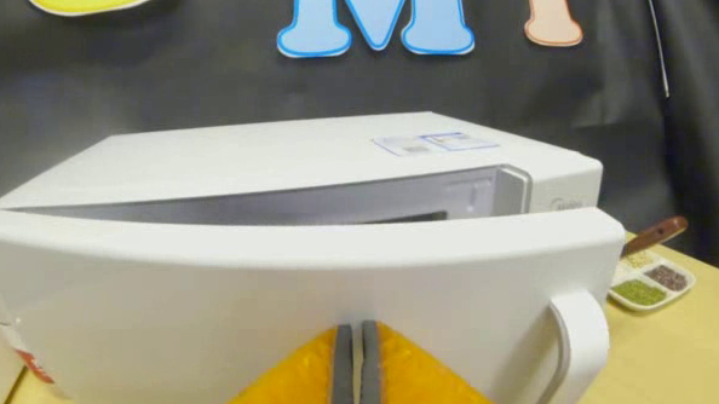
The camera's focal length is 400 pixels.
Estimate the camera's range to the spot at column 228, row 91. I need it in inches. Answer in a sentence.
The distance from the camera to the spot at column 228, row 91 is 20.3 in.
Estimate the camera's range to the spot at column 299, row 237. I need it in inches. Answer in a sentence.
The distance from the camera to the spot at column 299, row 237 is 5.8 in.
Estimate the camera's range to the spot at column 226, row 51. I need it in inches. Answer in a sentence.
The distance from the camera to the spot at column 226, row 51 is 19.4 in.
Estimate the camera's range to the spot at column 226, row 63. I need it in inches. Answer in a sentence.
The distance from the camera to the spot at column 226, row 63 is 19.7 in.
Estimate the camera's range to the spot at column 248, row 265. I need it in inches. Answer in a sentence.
The distance from the camera to the spot at column 248, row 265 is 5.3 in.
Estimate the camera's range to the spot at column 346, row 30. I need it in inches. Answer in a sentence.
The distance from the camera to the spot at column 346, row 30 is 21.8 in.
